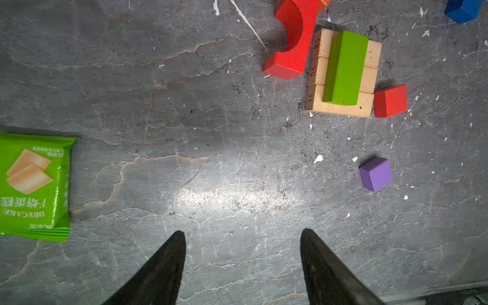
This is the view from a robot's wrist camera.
Which is closer to your fingertips, the red-orange block seen at (390, 100) or the green block seen at (349, 43)? green block
What's the horizontal offset of the purple cube from the tool tip in this view? (in millimetres) Just the number. Count right as positive. 162
